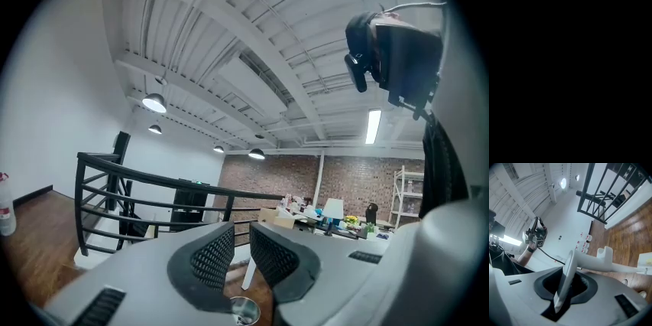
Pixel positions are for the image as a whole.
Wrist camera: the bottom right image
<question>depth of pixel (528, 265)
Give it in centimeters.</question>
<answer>184.2cm</answer>
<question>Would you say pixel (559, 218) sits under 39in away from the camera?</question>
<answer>no</answer>
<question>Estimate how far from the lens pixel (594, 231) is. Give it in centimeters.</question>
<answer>200.2cm</answer>
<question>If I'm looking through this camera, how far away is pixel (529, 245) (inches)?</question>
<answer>9.6in</answer>
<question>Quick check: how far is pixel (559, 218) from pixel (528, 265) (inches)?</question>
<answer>120.9in</answer>
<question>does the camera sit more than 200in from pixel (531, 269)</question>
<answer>no</answer>
